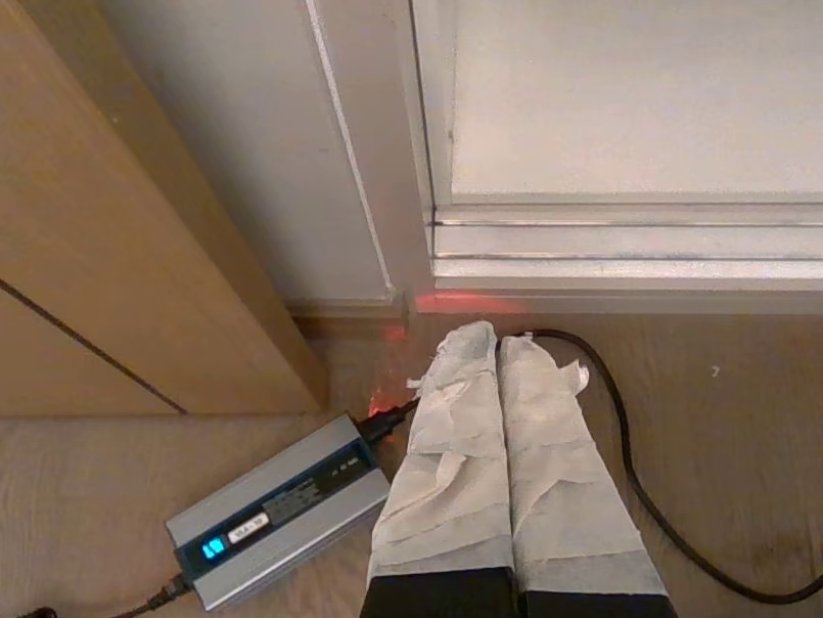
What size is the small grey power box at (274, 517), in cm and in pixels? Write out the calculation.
Physical span ≈ 22.1 cm
Edge pixels: (183, 573), (374, 457)
Apparent span = √((374 - 183)² + (573 - 457)²) = 223 px
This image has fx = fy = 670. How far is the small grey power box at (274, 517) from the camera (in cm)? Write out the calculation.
Depth = focal length · physical span / apparent span = 670 · 22.1 / 223 = 66.4 cm
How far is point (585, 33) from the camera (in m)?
0.830
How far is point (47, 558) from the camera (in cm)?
73.1
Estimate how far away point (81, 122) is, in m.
0.316
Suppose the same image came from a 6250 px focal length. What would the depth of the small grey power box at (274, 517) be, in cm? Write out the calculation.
Depth = focal length · physical span / apparent span = 6250 · 22.1 / 223 = 619.4 cm
